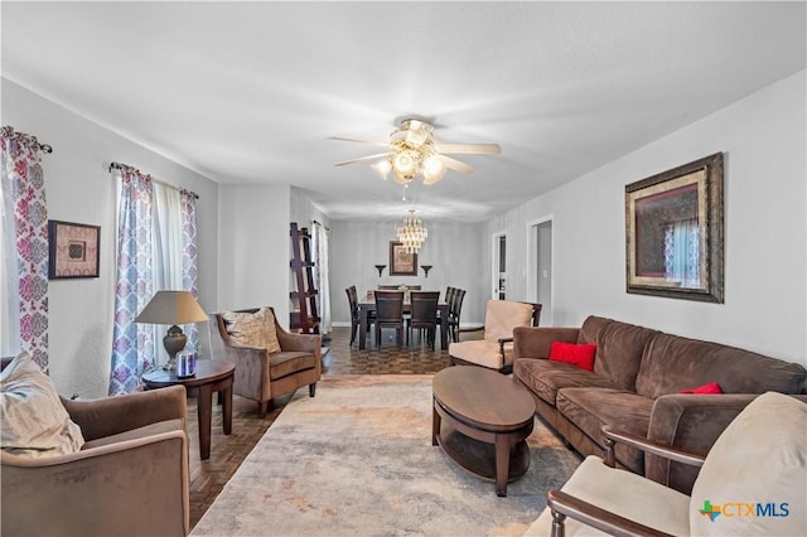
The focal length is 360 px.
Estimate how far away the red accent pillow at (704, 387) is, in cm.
197.3
